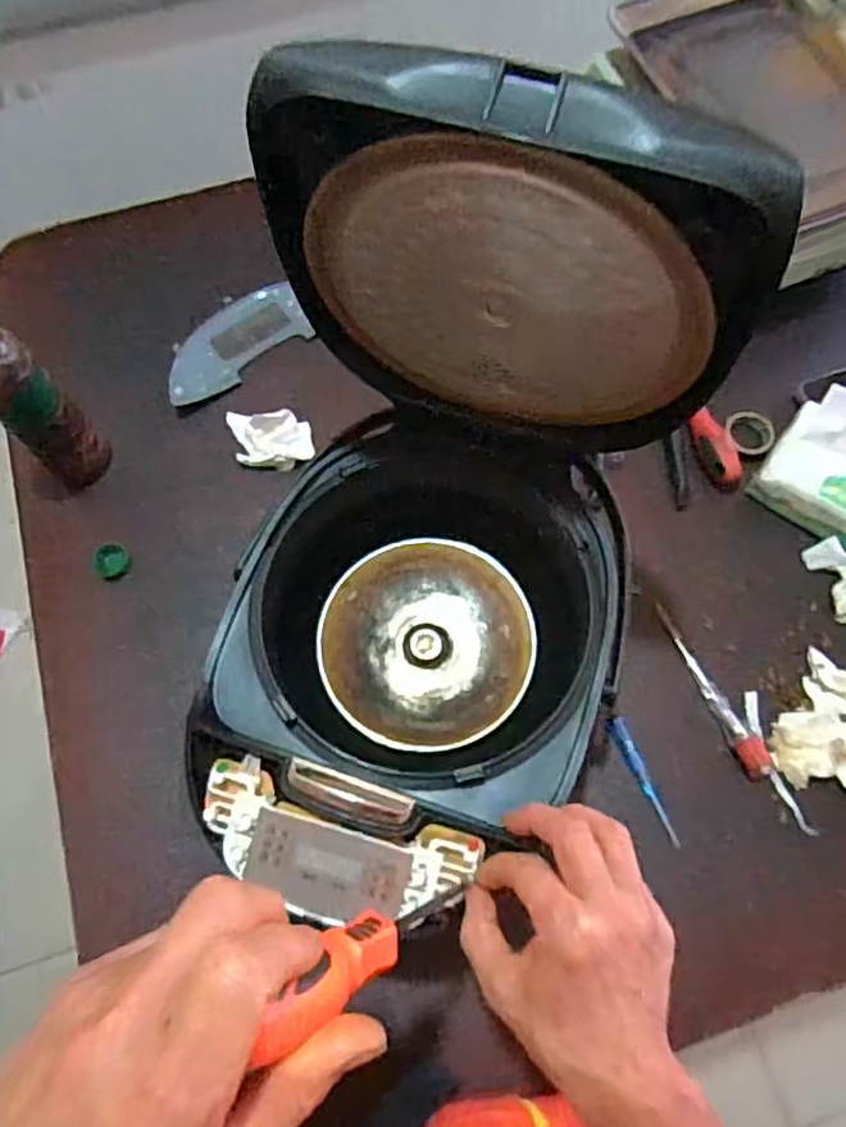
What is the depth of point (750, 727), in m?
0.636
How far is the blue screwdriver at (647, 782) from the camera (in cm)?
62.6
